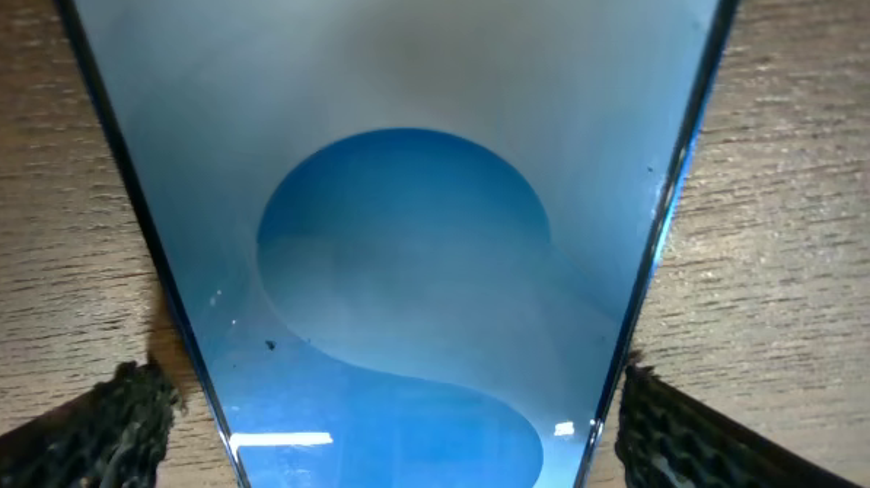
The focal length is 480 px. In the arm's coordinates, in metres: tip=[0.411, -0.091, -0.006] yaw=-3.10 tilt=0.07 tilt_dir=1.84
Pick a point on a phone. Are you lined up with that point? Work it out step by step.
Phone: at (398, 128)
Where the gripper would land: (400, 390)
Gap right in the image ≈ -0.001 m
Gap up in the image ≈ 0.055 m
Image right, in the arm's axes = (cos(yaw), sin(yaw)) = (cos(-3.10), sin(-3.10)) = (-0.999, -0.042)
Image up, in the arm's axes = (-sin(yaw), cos(yaw)) = (0.042, -0.999)
Move = gap right · image right + gap up · image up = -0.001 · (-0.999, -0.042) + 0.055 · (0.042, -0.999) = (0.003, -0.055) m
New position = tip + move = (0.411, -0.091) + (0.003, -0.055) = (0.414, -0.146) m
Distance to move = √(0.003² + (-0.055)²) = 0.055 m
Lined up (within 0.02 m)? 0.055 ≥ 0.02, so no
